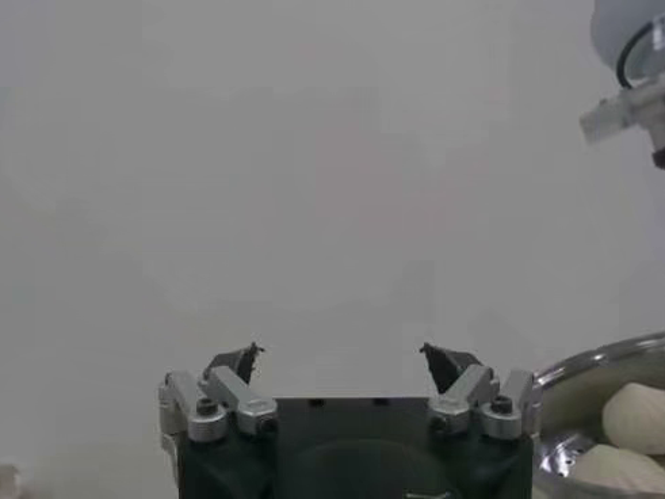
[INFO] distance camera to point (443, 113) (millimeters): 659
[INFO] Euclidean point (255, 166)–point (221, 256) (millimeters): 142
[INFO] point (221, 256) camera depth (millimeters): 646
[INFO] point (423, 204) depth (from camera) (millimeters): 656
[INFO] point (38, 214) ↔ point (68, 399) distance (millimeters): 274
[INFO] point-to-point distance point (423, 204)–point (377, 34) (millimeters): 260
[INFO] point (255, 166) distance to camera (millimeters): 651
